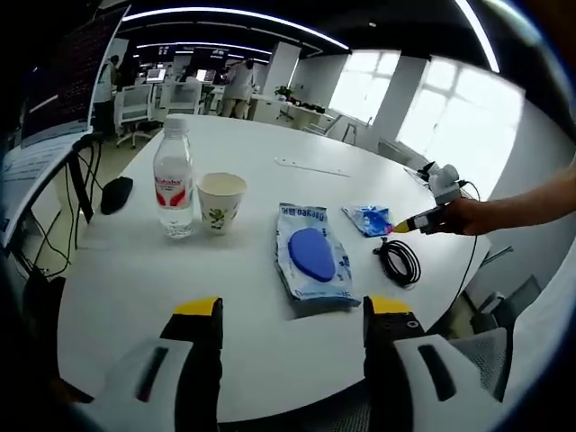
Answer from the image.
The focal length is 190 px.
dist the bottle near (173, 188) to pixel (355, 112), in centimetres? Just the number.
415.5
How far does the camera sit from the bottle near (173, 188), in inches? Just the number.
7.7
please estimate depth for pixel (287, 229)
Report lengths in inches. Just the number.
13.3
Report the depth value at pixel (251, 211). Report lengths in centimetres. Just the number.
35.9
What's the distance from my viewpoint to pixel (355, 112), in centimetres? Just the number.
343.4
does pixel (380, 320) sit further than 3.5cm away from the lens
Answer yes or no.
yes
